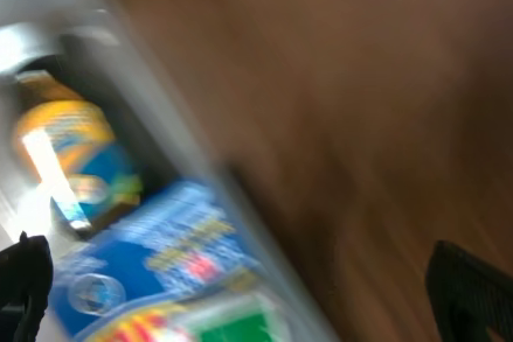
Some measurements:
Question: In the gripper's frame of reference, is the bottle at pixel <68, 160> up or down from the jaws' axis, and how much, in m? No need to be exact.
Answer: down: 0.02

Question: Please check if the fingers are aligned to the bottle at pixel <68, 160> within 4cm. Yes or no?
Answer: no

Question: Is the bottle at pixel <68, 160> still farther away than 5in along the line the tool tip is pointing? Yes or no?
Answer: no

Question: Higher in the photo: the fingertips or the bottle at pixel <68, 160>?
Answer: the bottle at pixel <68, 160>

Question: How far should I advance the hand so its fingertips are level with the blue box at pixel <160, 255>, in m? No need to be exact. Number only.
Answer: 0.07

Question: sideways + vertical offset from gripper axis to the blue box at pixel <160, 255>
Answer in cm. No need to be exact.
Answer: left: 4, down: 6

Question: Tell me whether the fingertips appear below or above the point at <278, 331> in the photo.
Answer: above

